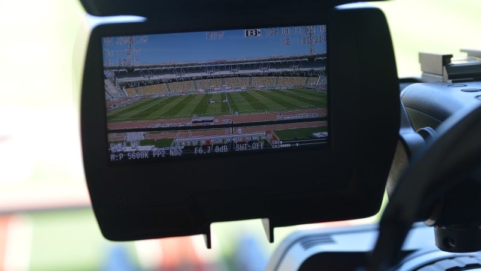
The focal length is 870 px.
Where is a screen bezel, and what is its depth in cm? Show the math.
Position in the image: (265, 189)
Edge pixels: (90, 189), (397, 101)
Size in pixels = √((397 - 90)² + (189 - 101)²) = 319 px
Physical size ≈ 11.3 cm
Distance from the camera = focal length × physical size / size in pixels = 870 × 11.3 / 319 = 30.8 cm
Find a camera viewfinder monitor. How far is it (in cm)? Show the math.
Position in the image: (215, 93)
Edge pixels: (105, 102), (326, 84)
Size in pixels = √((326 - 105)² + (102 - 84)²) = 222 px
Physical size ≈ 7.6 cm
Distance from the camera = focal length × physical size / size in pixels = 870 × 7.6 / 222 = 29.8 cm
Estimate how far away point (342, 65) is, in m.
0.307
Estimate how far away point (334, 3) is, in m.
0.302
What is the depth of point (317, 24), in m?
0.304
